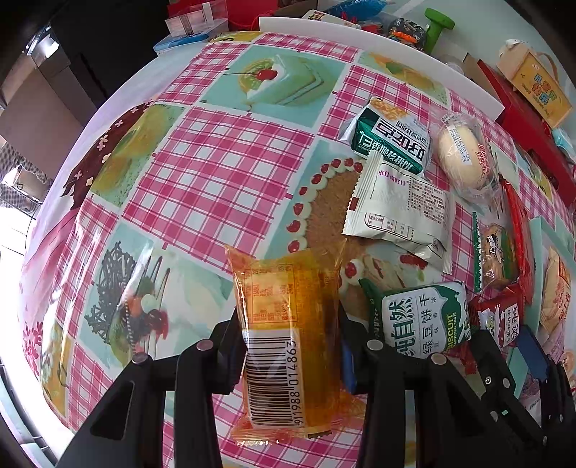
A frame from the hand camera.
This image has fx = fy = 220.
The z-distance from the camera to point (190, 90) is 17.2 cm.
The picture puts point (162, 316) at a depth of 12.4 cm.
Between point (399, 136) and point (309, 387), the distance is 16.3 cm.
From where the picture was taken, point (390, 168) is about 12.9 cm away.
From the camera's viewpoint, the farther of point (309, 387) and point (399, 136) is point (399, 136).
The segment joining point (402, 78) and point (162, 316) has a length of 32.2 cm.
A string stretched from point (232, 104) to point (390, 168) would measure 14.6 cm.
In this image, the depth of point (232, 104) is roughly 16.6 cm.
